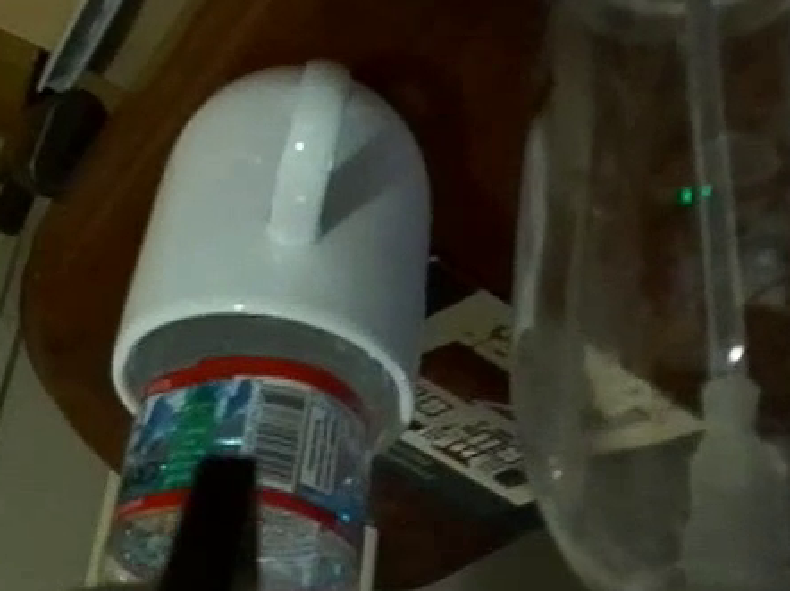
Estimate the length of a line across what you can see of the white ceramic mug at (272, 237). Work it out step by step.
Real size ~ 7.6 cm
Edges: (148, 228), (426, 249)
Apparent size = sqrt((426 - 148)**2 + (249 - 228)**2) = 279 px
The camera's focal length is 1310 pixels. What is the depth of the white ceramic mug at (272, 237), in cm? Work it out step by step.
Distance = focal length * real size / apparent size = 1310 * 7.6 / 279 = 35.7 cm
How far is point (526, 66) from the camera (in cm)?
37.9
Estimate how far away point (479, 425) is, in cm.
54.0
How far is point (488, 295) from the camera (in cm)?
46.5
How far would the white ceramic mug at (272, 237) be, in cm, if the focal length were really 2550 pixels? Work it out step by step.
Distance = focal length * real size / apparent size = 2550 * 7.6 / 279 = 69.5 cm
